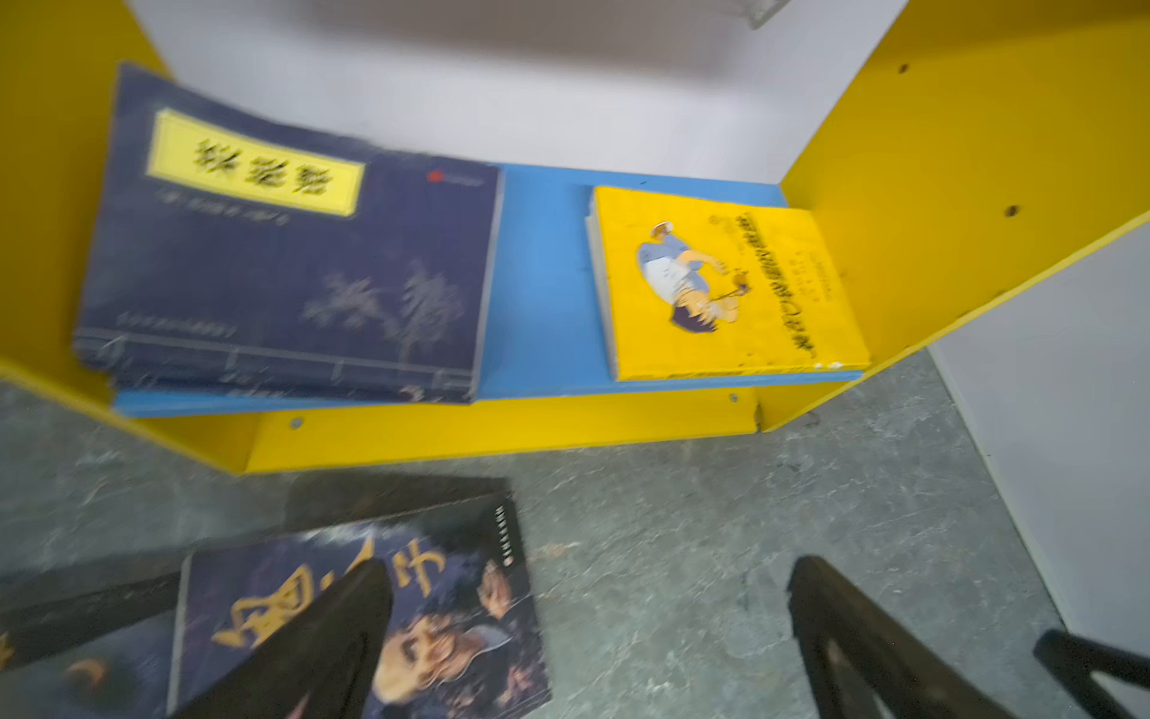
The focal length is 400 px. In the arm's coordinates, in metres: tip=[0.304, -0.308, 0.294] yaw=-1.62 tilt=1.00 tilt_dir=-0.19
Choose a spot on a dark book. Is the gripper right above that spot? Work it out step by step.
Dark book: pixel (289, 260)
Going straight down, the gripper lands at: (507, 598)
Offset right in the picture: about -0.141 m
Offset up in the picture: about 0.150 m
Picture right, in the arm's axes = (cos(yaw), sin(yaw)) = (cos(-1.62), sin(-1.62)) = (-0.049, -0.999)
Picture up, in the arm's axes = (-sin(yaw), cos(yaw)) = (0.999, -0.049)
Move = offset right * picture right + offset up * picture up = -0.141 * (-0.049, -0.999) + 0.150 * (0.999, -0.049) = (0.157, 0.134) m
Goal = tip + move = (0.304, -0.308) + (0.157, 0.134) = (0.461, -0.174) m
Length of the move = sqrt(0.157^2 + 0.134^2) = 0.206 m
Lined up (within 0.02 m)? 0.206 >= 0.02, so no
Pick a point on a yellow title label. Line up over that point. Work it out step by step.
Yellow title label: pixel (205, 158)
Going straight down, the gripper lands at: (507, 598)
Offset right in the picture: about -0.191 m
Offset up in the picture: about 0.196 m
Picture right, in the arm's axes = (cos(yaw), sin(yaw)) = (cos(-1.62), sin(-1.62)) = (-0.049, -0.999)
Picture up, in the arm's axes = (-sin(yaw), cos(yaw)) = (0.999, -0.049)
Move = offset right * picture right + offset up * picture up = -0.191 * (-0.049, -0.999) + 0.196 * (0.999, -0.049) = (0.205, 0.181) m
Goal = tip + move = (0.304, -0.308) + (0.205, 0.181) = (0.509, -0.127) m
Length of the move = sqrt(0.205^2 + 0.181^2) = 0.273 m
Lined up before the move (within 0.02 m)? 0.273 >= 0.02, so no
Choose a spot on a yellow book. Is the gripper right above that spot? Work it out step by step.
Yellow book: pixel (716, 278)
Going straight down, the gripper lands at: (507, 598)
Offset right in the picture: about 0.139 m
Offset up in the picture: about 0.204 m
Picture right, in the arm's axes = (cos(yaw), sin(yaw)) = (cos(-1.62), sin(-1.62)) = (-0.049, -0.999)
Picture up, in the arm's axes = (-sin(yaw), cos(yaw)) = (0.999, -0.049)
Move = offset right * picture right + offset up * picture up = 0.139 * (-0.049, -0.999) + 0.204 * (0.999, -0.049) = (0.197, -0.149) m
Goal = tip + move = (0.304, -0.308) + (0.197, -0.149) = (0.501, -0.457) m
Length of the move = sqrt(0.197^2 + (-0.149)^2) = 0.247 m
Lined up (within 0.02 m)? 0.247 >= 0.02, so no
